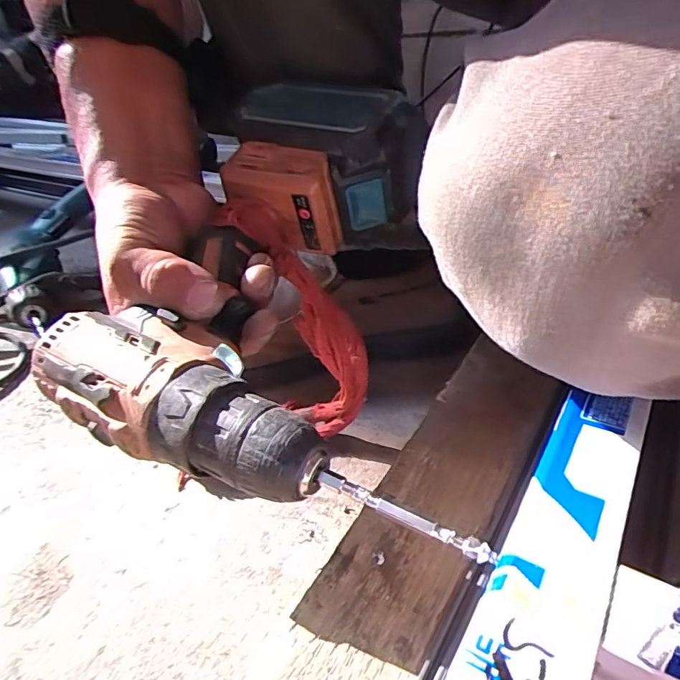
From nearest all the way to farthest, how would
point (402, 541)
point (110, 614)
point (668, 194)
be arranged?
point (668, 194) < point (402, 541) < point (110, 614)

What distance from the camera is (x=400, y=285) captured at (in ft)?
1.318

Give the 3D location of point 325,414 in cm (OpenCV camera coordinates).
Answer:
(-1.0, 5.2, 35.6)

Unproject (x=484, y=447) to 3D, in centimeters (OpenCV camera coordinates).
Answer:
(8.0, 5.9, 28.0)

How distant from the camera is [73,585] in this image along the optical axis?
0.273 m

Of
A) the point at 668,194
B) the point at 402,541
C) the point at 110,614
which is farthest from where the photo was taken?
the point at 110,614

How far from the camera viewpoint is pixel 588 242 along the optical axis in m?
0.144

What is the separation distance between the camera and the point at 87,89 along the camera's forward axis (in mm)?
281

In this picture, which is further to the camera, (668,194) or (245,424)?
(245,424)

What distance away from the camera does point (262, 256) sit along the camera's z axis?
27.9 cm

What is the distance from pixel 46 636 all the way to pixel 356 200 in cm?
28.1

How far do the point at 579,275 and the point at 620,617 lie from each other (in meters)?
0.096

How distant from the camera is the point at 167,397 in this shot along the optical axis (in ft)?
0.696

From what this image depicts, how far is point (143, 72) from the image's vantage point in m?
0.303

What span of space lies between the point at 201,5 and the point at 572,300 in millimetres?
311

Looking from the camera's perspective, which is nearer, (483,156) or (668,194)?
(668,194)

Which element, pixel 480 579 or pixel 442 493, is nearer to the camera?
pixel 480 579

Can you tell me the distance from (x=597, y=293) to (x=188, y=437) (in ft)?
0.519

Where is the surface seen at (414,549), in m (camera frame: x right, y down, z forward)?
(0.034, 0.094, 0.228)

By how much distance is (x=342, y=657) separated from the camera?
0.625 ft

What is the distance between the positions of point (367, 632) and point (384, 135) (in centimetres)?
24.9

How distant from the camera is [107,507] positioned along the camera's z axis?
0.320m

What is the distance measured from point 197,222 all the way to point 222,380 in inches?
4.61
